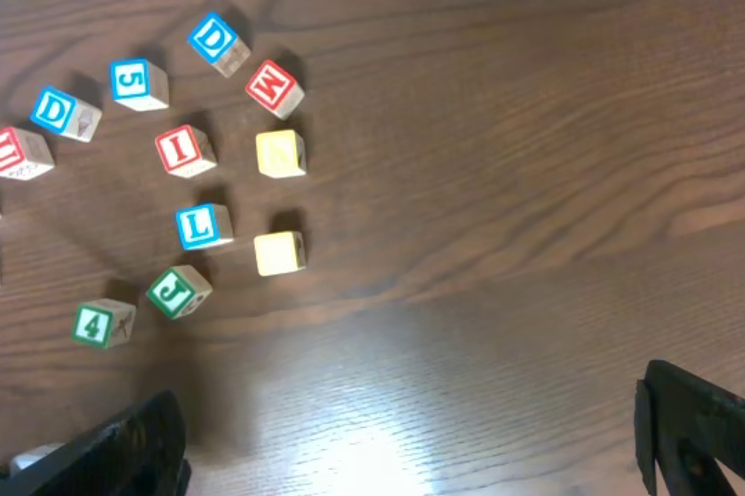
**Would a 2 inches slot accommodate the red-lettered cube at pixel (184,147) widthwise?**
Yes

**The green-framed cube at pixel (177,291) — depth, in inches? Digits only.**
13.8

